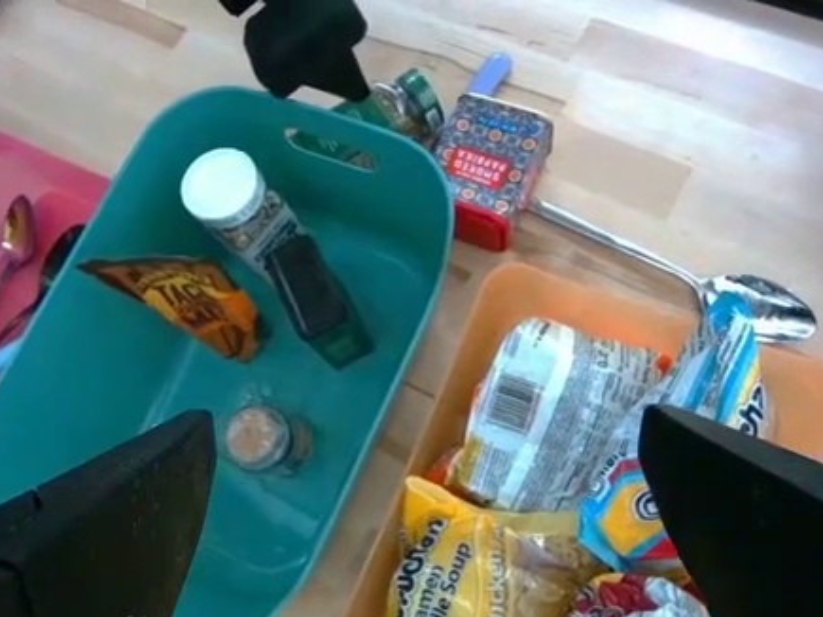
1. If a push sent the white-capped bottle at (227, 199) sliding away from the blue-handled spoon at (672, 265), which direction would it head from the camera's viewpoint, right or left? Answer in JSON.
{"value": "left"}
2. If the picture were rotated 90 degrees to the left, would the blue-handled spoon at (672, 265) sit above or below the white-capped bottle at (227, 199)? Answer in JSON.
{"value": "above"}
